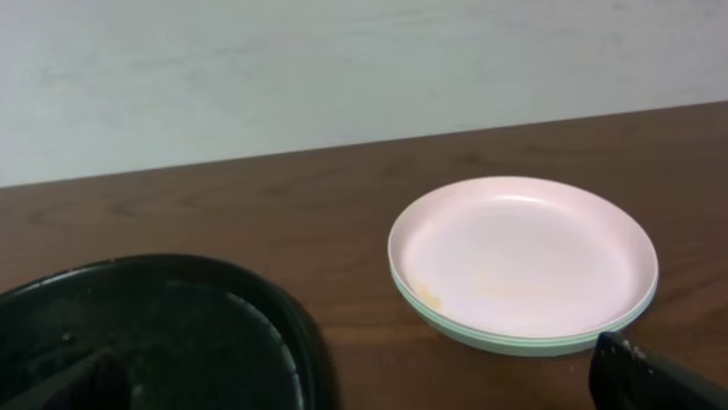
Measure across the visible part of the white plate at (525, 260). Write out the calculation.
True span ~ 17.6 cm
Edges: (389, 247), (657, 276)
Span in pixels = sqrt((657 - 389)**2 + (276 - 247)**2) = 270 px
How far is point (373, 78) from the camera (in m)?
0.567
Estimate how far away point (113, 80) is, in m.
0.581
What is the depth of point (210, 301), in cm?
37.6
